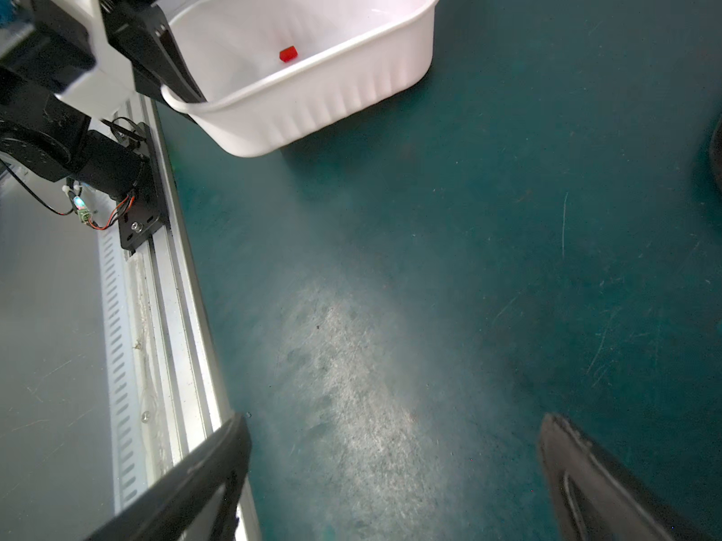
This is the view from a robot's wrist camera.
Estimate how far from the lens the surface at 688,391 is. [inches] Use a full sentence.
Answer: From the lens, the surface at 688,391 is about 6.4 in away.
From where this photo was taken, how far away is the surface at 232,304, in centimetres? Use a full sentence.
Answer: From the lens, the surface at 232,304 is about 33.0 cm away.
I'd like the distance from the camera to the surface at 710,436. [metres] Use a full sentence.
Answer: The depth of the surface at 710,436 is 0.154 m.
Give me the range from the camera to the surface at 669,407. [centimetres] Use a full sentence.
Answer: The distance between the lens and the surface at 669,407 is 16.4 cm.
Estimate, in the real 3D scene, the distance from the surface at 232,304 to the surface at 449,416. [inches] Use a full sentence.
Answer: The surface at 232,304 and the surface at 449,416 sit about 9.3 in from each other.
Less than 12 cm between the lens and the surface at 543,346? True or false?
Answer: false
